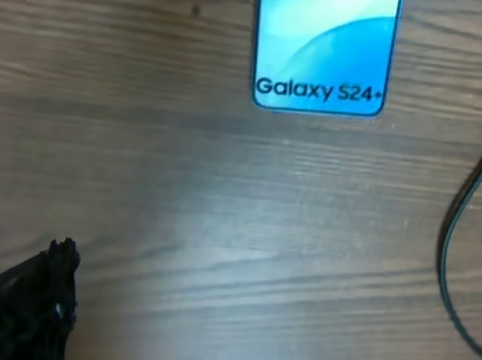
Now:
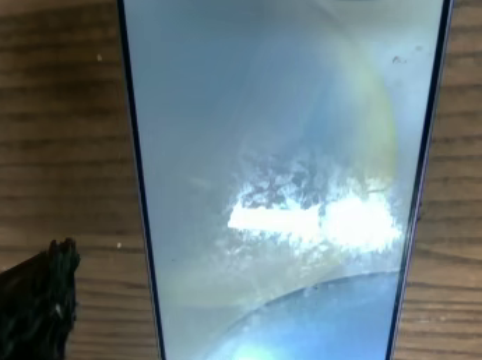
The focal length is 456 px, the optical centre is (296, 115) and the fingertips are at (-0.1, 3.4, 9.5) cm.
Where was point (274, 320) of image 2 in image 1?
[323, 47]
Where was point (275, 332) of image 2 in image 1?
[323, 57]
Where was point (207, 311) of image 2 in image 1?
[286, 39]
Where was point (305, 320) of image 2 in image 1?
[341, 48]
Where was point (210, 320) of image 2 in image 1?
[287, 46]
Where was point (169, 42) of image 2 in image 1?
out of view
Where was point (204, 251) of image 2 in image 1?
out of view
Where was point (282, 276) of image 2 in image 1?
[333, 14]
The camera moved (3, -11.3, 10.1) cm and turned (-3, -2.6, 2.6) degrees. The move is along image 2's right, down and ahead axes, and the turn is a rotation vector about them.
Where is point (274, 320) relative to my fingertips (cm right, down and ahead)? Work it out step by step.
In image 1: (323, 47)
Lens distortion: small
Without the rotation = (323, 47) rotated by (3, 2.6, -2.6) degrees = (340, 20)
Disparity in y = 20 - 320 = -300 px
Pixels from centre = 20 - 115 = -95 px
Depth = (focal length × move down - pixels from centre × move ahead) / disparity = (456 × (-11.3) - (-95) × 10.1) / (-300) = (-5152.8 - (-959.5)) / (-300) = -4193.3 / (-300) = 14.0 cm
Right of the camera = (x - centre x) × depth / focal length = (274 - 296) × 14.0 / 456 = -0.7 cm
Down from the camera = (y - centre y) × depth / focal length = (320 - 115) × 14.0 / 456 = 6.3 cm
From the fingertips = (right, down, depth) - fingertips = (-0.7, 6.3, 14.0) - (-0.1, 3.4, 9.5) = (-0.6, 2.9, 4.5) cm
Would closing now pinch that exact spot? no
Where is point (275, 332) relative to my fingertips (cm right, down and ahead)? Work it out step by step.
In image 1: (323, 57)
Lens distortion: small
Without the rotation = (323, 57) rotated by (3, 2.6, -2.6) degrees = (341, 31)
Disparity in y = 31 - 332 = -301 px
Pixels from centre = 31 - 115 = -84 px
Depth = (focal length × move down - pixels from centre × move ahead) / disparity = (456 × (-11.3) - (-84) × 10.1) / (-301) = (-5152.8 - (-848.4)) / (-301) = -4304.4 / (-301) = 14.3 cm
Right of the camera = (x - centre x) × depth / focal length = (275 - 296) × 14.3 / 456 = -0.7 cm
Down from the camera = (y - centre y) × depth / focal length = (332 - 115) × 14.3 / 456 = 6.8 cm
From the fingertips = (right, down, depth) - fingertips = (-0.7, 6.8, 14.3) - (-0.1, 3.4, 9.5) = (-0.6, 3.4, 4.8) cm
Would closing now pinch that exact spot? no
